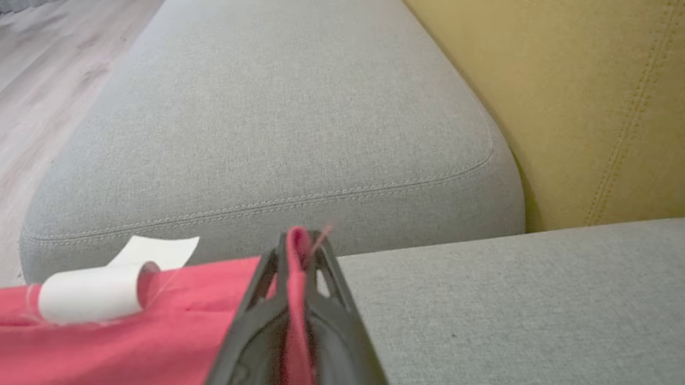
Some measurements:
depth of the point at x=630, y=140
Estimated at 14.1 in.
I want to know how far the point at x=18, y=228 is from the camera.
37.3 in.
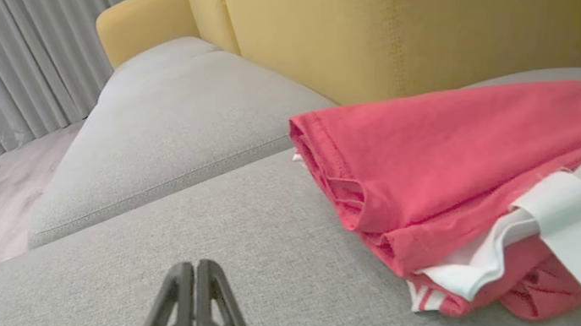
depth of the point at x=0, y=96
Estimated at 125.1 in.
I want to know how far the point at x=382, y=157 is from the camera.
10.2 in.
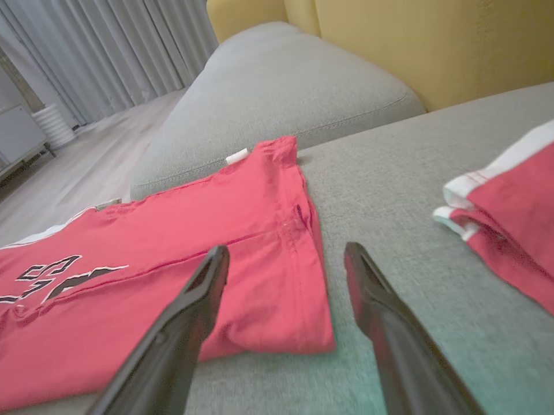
depth of the point at x=354, y=234
Estimated at 6.9 in.
I want to know how far the point at x=389, y=299 is from the camera.
3.0 in.
